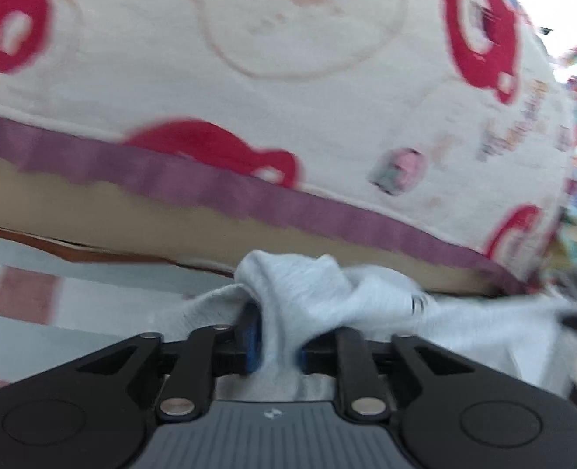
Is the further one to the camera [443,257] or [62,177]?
[443,257]

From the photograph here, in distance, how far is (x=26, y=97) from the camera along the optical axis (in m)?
0.215

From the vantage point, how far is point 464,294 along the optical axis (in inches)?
24.40

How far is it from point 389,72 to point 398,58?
0.92 inches

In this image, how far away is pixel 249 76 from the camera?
29.5cm

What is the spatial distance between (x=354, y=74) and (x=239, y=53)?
131mm

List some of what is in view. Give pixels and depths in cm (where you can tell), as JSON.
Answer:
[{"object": "purple band", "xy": [222, 188]}, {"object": "printed sheet", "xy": [266, 110], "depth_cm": 31.9}, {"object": "pale grey garment", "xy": [301, 299]}]

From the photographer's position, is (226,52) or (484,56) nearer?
(226,52)

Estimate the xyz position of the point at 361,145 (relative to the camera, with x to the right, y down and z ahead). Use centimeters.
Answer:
(8.8, -10.7, 37.6)

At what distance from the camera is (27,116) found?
8.85 inches

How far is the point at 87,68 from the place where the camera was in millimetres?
231

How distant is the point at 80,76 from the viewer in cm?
23.2

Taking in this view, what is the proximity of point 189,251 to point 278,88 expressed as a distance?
0.690ft

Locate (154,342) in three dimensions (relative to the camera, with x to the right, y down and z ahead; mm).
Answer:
(-40, 32, 88)

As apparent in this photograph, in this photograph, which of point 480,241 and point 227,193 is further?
point 480,241

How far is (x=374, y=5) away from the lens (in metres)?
0.297

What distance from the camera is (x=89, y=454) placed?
0.040 metres

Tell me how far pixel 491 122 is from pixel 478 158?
68 millimetres
